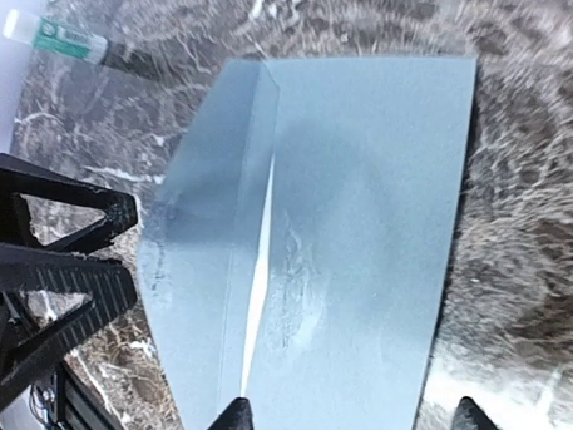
Quick one: is the small white-and-green tube at <57, 36> closer to the lens than the envelope at <337, 275>, or farther?
farther
The envelope at <337, 275> is fixed in place; which horizontal direction should the small white-and-green tube at <57, 36> be shifted to reach it?
right
With respect to the image's vertical axis, is the small white-and-green tube at <57, 36> displaced down or up from the envelope at <337, 275>?
up
